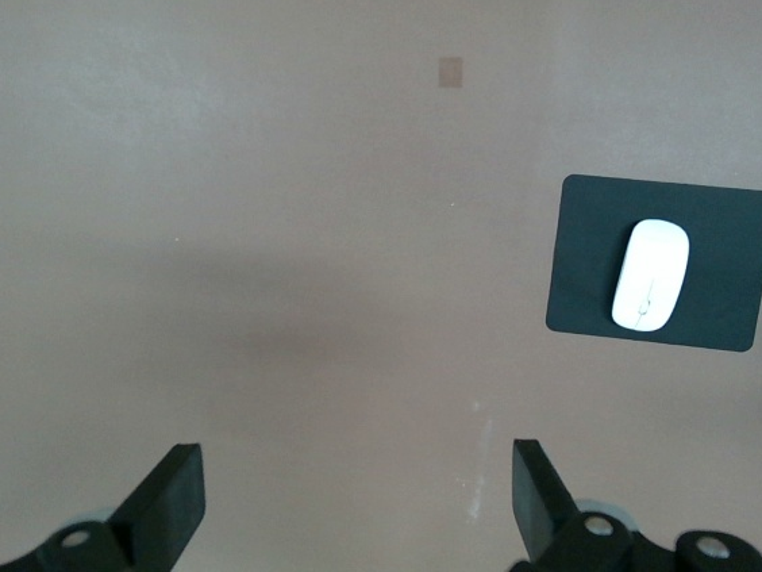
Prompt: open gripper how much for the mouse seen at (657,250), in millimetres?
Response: 60 millimetres

